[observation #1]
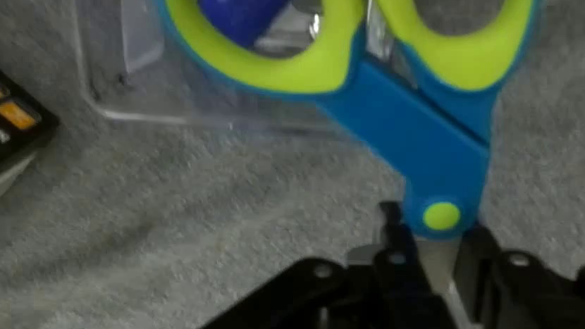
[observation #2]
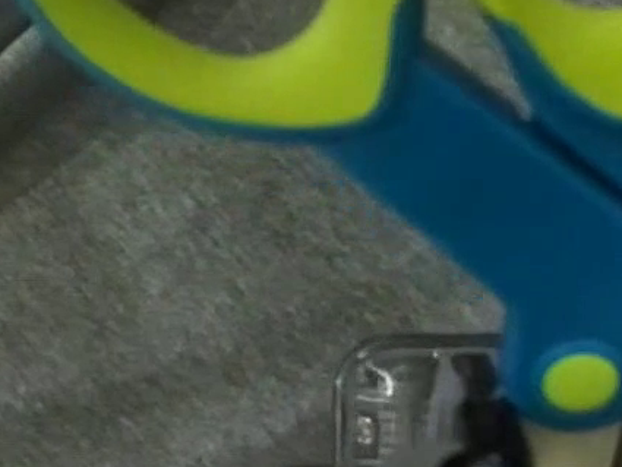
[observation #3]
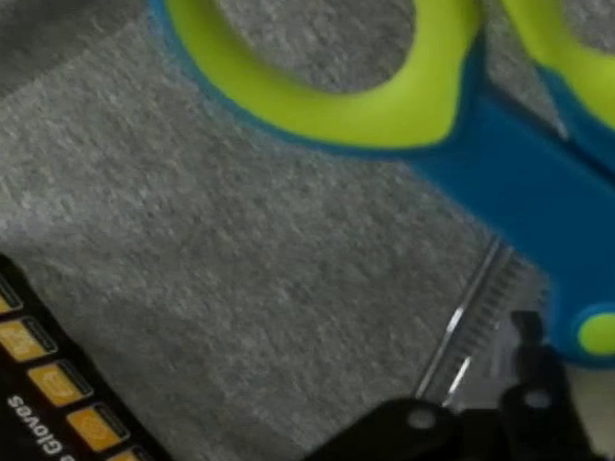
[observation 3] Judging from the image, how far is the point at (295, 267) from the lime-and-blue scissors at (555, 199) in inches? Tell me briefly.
They're about 4.8 in apart.
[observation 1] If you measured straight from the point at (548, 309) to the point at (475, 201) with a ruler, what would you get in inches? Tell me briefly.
1.9 in
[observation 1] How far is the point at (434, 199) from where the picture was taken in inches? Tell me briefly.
About 5.4 in from the camera.
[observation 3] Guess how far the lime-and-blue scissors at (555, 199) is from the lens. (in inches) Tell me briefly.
That's 4.8 in.
